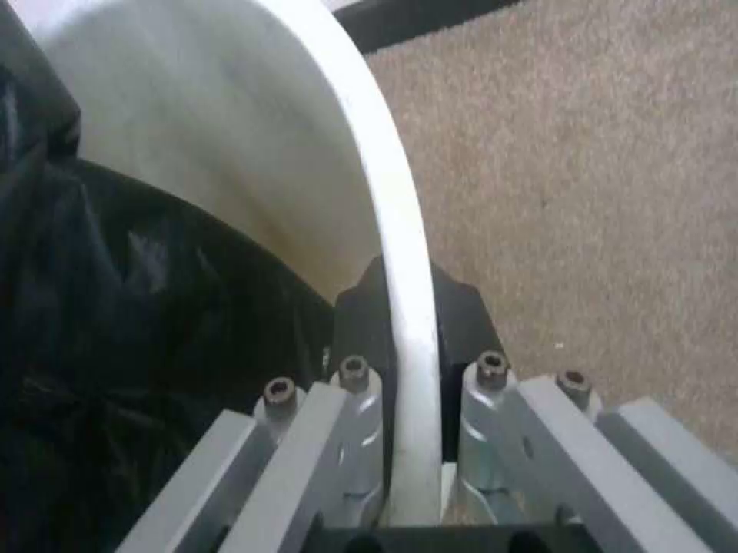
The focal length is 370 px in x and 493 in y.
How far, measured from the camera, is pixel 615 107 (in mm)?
367

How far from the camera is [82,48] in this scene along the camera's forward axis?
169 mm

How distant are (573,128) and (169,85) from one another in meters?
0.36

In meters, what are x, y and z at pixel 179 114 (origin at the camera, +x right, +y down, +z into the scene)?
(-0.098, -0.063, 0.192)

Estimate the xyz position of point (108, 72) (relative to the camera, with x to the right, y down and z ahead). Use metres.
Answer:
(-0.124, -0.073, 0.176)

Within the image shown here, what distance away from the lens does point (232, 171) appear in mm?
208

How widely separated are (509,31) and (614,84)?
119 mm

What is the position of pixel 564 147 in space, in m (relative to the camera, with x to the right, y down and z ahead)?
(0.193, -0.095, 0.368)

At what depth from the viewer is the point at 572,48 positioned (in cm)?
39.6

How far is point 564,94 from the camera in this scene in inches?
15.12

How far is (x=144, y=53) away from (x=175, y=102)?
20 millimetres

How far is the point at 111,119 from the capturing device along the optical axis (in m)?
0.18

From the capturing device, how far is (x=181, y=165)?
208 mm

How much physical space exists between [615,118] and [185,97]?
1.250 ft

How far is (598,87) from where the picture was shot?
37.7cm

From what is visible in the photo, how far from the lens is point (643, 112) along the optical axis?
1.176ft
